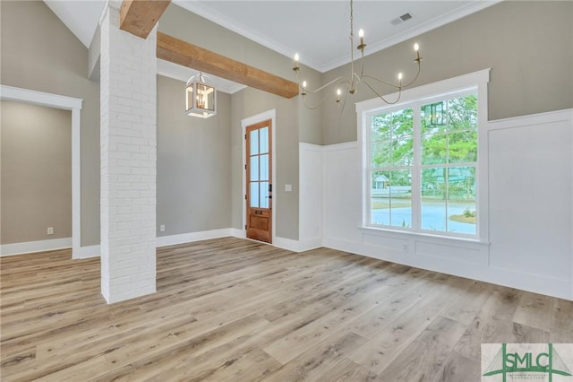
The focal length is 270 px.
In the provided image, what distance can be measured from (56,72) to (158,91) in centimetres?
151

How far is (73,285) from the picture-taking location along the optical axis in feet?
10.4

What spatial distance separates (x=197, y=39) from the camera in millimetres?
3547

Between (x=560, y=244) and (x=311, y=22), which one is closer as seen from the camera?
(x=560, y=244)

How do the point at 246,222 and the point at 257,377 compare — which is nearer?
the point at 257,377

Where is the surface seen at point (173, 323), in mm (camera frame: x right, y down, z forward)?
(-976, 1138, 2305)

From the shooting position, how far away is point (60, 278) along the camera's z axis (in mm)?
3404

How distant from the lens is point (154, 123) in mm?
3002

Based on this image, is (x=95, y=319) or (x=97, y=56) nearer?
(x=95, y=319)

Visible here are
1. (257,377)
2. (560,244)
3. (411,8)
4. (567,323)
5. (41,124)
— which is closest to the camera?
(257,377)

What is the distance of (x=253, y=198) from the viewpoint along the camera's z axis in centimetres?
592

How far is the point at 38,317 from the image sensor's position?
239cm

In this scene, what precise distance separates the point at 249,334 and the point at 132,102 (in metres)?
2.58

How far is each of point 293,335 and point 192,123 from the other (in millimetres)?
4892

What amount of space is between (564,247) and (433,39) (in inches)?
119

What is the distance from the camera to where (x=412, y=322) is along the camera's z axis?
2342mm

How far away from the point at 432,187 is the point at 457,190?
0.32 meters

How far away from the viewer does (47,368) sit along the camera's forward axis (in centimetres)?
173

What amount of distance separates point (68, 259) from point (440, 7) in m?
6.53

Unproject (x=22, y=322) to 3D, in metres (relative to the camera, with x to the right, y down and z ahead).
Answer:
(-2.28, 1.13, 2.31)

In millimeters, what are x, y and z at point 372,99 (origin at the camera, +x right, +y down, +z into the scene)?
(1409, -1496, 4359)

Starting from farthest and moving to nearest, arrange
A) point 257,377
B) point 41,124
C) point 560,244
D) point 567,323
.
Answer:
point 41,124 > point 560,244 > point 567,323 > point 257,377

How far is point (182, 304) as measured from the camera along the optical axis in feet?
8.77
